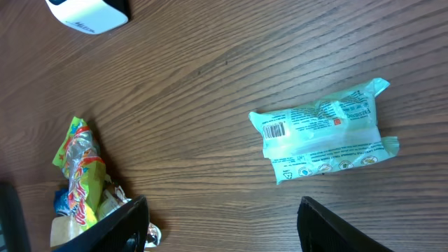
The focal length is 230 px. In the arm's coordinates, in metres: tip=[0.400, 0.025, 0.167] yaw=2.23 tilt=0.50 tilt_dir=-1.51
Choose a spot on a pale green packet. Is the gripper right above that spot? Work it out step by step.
Pale green packet: at (323, 139)
Where the gripper would land: (282, 140)
Error right in the image ~ 0.036 m
Error up in the image ~ 0.005 m
Image right, in the arm's axes = (cos(yaw), sin(yaw)) = (cos(2.23), sin(2.23)) = (-0.612, 0.790)
Image up, in the arm's axes = (-sin(yaw), cos(yaw)) = (-0.790, -0.612)
Move = error right * image right + error up * image up = 0.036 * (-0.612, 0.790) + 0.005 * (-0.790, -0.612) = (-0.026, 0.025) m
Target = tip + move = (0.400, 0.025) + (-0.026, 0.025) = (0.374, 0.050) m
Distance to move = sqrt((-0.026)**2 + 0.025**2) = 0.036 m
Lined up (within 0.02 m)? 0.036 >= 0.02, so no
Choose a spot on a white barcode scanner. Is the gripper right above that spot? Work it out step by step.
White barcode scanner: at (92, 16)
Where the gripper would land: (282, 140)
Error right in the image ~ -0.252 m
Error up in the image ~ 0.146 m
Image right, in the arm's axes = (cos(yaw), sin(yaw)) = (cos(2.23), sin(2.23)) = (-0.612, 0.790)
Image up, in the arm's axes = (-sin(yaw), cos(yaw)) = (-0.790, -0.612)
Move = error right * image right + error up * image up = -0.252 * (-0.612, 0.790) + 0.146 * (-0.790, -0.612) = (0.039, -0.288) m
Target = tip + move = (0.400, 0.025) + (0.039, -0.288) = (0.439, -0.263) m
Distance to move = sqrt(0.039**2 + (-0.288)**2) = 0.291 m
Lined up (within 0.02 m)? 0.291 >= 0.02, so no
